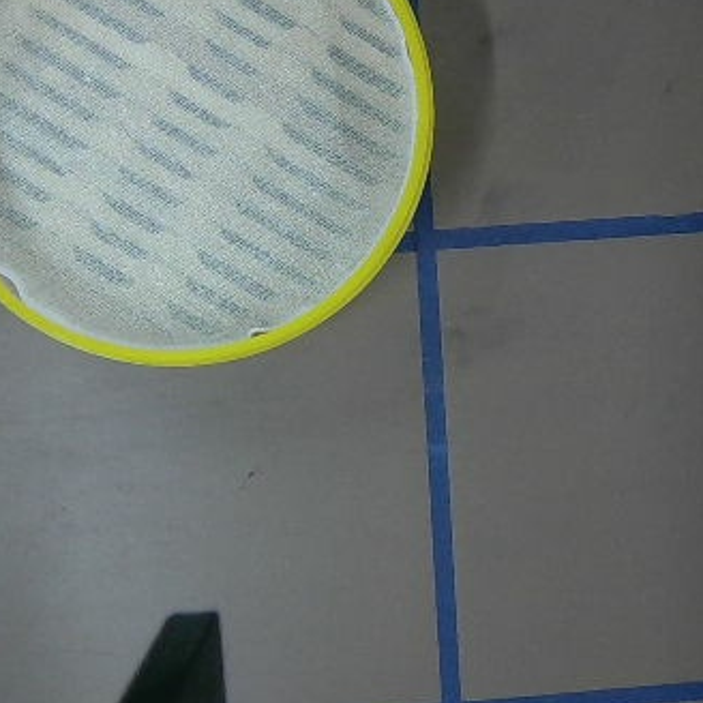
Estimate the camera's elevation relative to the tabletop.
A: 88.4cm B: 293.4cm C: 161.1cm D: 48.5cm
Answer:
D
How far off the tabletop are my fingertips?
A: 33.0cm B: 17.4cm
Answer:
A
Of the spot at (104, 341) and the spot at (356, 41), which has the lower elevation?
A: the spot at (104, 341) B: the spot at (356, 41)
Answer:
B
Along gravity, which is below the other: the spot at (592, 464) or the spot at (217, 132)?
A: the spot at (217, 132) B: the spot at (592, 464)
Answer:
B
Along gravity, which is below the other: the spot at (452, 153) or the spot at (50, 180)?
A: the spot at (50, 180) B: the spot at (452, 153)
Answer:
B
